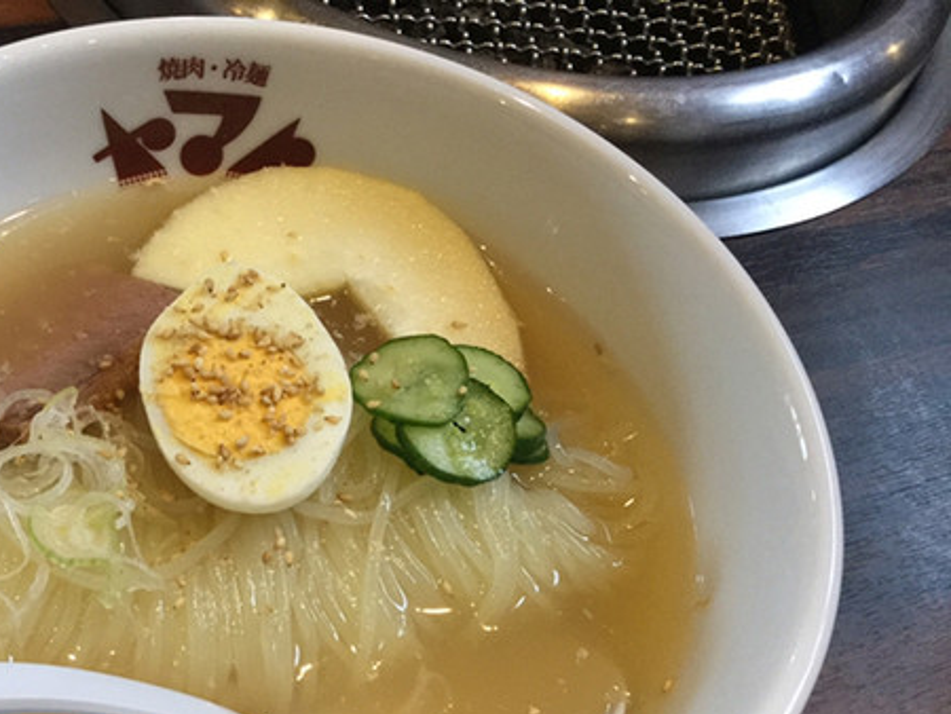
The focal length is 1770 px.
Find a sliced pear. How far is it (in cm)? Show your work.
Pixel: (341, 252)
Opposite edges: (176, 210), (501, 294)
Apparent size = sqrt((501 - 176)^2 + (294 - 210)^2) = 336 px
Real size: about 7.4 cm
Distance = focal length * real size / apparent size = 1770 * 7.4 / 336 = 39.0 cm
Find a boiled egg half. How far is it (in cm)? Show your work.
Pixel: (246, 391)
Opposite edges: (210, 269), (280, 510)
Apparent size = sqrt((280 - 210)^2 + (510 - 269)^2) = 251 px
Real size: about 4.9 cm
Distance = focal length * real size / apparent size = 1770 * 4.9 / 251 = 34.6 cm
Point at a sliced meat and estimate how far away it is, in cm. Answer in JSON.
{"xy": [64, 353], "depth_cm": 37.1}
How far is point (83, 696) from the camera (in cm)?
28.4
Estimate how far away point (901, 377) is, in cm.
41.6
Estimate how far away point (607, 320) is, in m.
0.38
